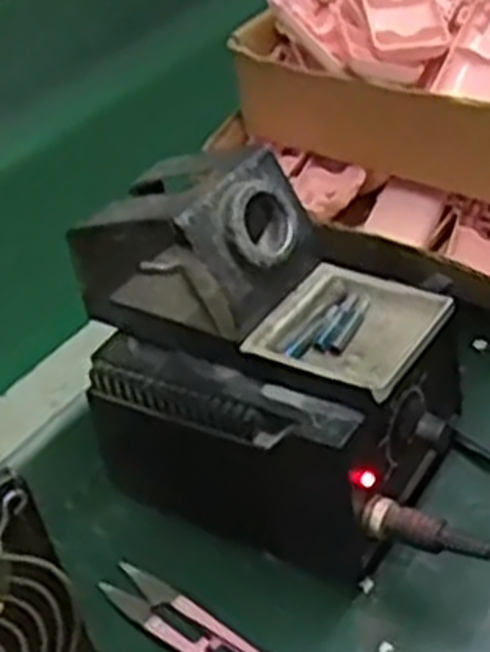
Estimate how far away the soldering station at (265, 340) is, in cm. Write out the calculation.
Edge pixels: (265, 148), (265, 548)
True size ≈ 18.7 cm
Size in the image = 548 − 148 = 400 px
Focal length ≈ 1060 px
Distance from the camera = focal length × true size ÷ size in the image = 1060 × 18.7 ÷ 400 = 49.6 cm
